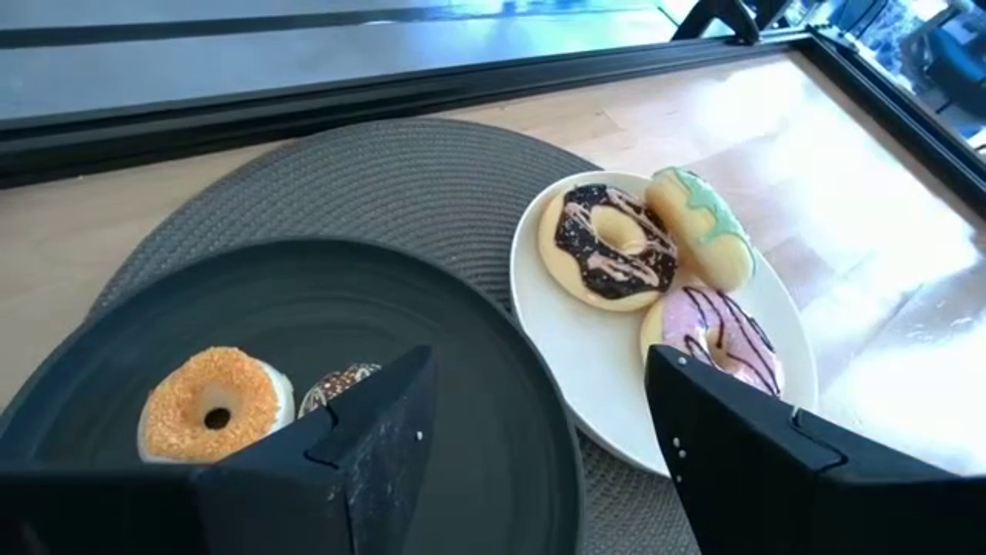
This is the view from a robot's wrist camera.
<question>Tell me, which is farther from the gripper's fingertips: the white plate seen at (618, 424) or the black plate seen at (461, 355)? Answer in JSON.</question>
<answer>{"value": "white plate"}</answer>
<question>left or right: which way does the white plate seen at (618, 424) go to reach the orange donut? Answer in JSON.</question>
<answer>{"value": "left"}</answer>
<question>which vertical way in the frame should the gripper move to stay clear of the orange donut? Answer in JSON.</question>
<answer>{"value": "up"}</answer>
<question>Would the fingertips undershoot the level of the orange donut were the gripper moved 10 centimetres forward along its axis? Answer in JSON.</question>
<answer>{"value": false}</answer>
